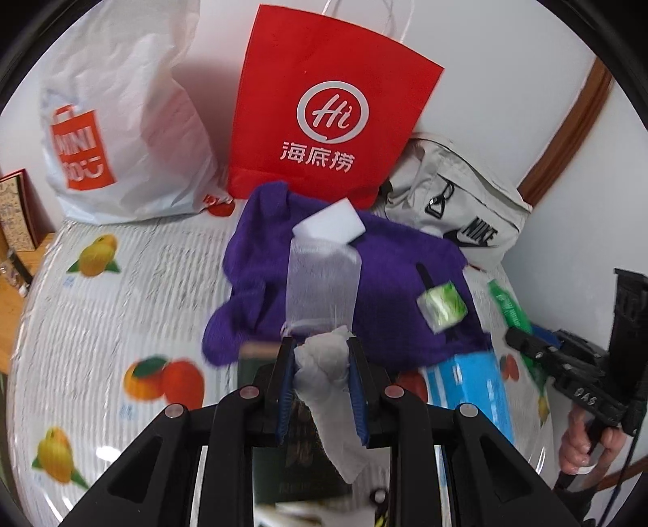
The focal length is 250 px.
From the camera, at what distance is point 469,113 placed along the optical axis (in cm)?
34.0

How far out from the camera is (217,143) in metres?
0.29

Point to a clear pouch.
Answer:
(320, 287)

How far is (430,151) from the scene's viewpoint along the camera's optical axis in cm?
31.0

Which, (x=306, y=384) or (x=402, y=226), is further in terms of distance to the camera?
(x=402, y=226)

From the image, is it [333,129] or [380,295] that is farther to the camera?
[380,295]

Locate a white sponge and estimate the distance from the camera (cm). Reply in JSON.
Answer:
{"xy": [329, 225], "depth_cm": 28.4}

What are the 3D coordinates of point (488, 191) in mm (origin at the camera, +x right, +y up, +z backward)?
(296, 158, -343)

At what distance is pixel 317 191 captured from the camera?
13.34 inches

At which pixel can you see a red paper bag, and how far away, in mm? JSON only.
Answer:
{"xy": [329, 110], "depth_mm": 238}

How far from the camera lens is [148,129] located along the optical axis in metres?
0.15

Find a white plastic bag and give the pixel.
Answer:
[122, 121]

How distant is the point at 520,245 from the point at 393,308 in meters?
0.57

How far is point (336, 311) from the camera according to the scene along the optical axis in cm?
25.6

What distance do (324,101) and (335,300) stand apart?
0.742 ft

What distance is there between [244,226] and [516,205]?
1.632ft

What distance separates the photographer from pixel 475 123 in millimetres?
358

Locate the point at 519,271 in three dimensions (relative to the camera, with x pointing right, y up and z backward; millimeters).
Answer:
(583, 29, -558)

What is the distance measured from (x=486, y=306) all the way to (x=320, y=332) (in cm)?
34.6

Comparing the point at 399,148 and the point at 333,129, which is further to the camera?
the point at 399,148

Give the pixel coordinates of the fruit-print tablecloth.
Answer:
(100, 316)

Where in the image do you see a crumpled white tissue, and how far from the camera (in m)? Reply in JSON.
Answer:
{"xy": [325, 373], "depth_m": 0.104}

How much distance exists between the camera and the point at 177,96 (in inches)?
6.52
